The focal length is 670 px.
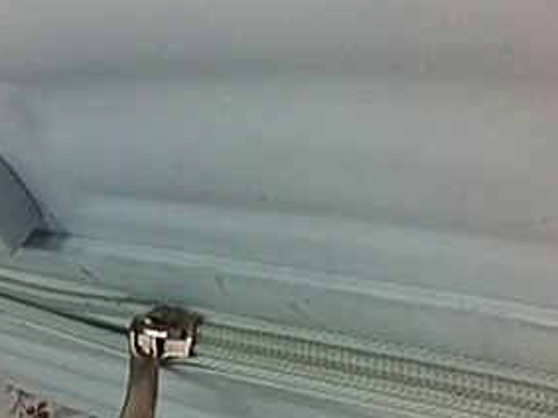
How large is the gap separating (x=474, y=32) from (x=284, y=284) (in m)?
0.06

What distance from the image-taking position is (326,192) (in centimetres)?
10.4

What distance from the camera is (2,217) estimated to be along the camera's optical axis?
13.7 centimetres

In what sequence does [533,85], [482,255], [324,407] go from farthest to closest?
[324,407], [482,255], [533,85]

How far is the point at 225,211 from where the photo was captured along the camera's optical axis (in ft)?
0.39

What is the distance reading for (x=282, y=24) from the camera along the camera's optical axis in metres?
0.08

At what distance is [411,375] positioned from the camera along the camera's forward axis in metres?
0.12

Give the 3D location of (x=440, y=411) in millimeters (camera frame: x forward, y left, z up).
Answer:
(116, -30, -36)

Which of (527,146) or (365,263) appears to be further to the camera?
(365,263)

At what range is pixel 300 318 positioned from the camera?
0.13 metres

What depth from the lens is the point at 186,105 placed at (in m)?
0.10

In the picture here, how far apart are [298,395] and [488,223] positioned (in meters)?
0.07

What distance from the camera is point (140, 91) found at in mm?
104

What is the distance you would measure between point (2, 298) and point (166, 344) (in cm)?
6.4

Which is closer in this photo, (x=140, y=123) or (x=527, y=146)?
(x=527, y=146)

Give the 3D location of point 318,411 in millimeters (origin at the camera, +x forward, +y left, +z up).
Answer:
(148, -9, -46)

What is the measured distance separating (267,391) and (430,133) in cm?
8.0

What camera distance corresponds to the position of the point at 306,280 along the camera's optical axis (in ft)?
0.40

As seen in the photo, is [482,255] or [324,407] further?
[324,407]

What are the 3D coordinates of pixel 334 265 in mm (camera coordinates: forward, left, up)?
(116, -10, -10)

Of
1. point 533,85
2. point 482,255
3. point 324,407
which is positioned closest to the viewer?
point 533,85

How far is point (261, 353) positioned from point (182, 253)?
0.03 m
